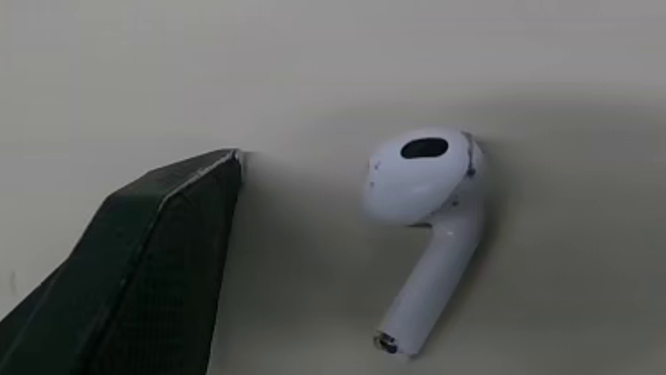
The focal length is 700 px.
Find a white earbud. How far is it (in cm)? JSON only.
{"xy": [425, 181], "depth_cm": 9.1}
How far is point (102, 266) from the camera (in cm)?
6.5
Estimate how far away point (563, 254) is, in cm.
9.6
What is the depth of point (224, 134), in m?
0.10
